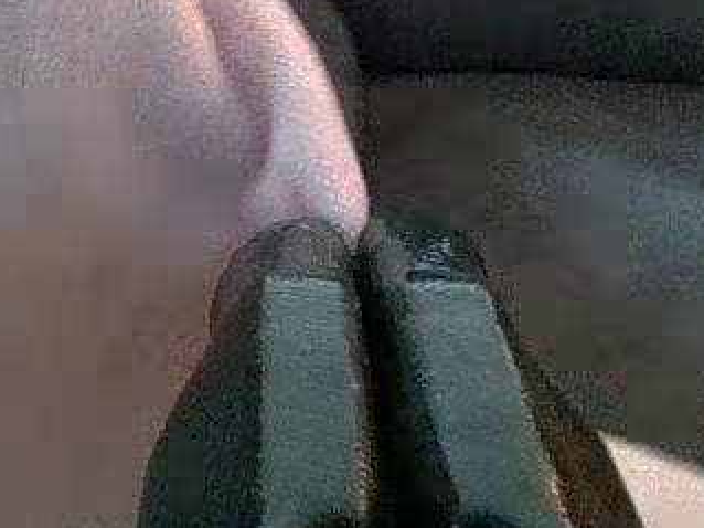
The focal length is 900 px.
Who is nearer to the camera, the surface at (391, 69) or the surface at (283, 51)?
the surface at (283, 51)

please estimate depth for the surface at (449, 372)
6.6 centimeters

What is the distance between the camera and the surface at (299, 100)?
9.7 centimeters

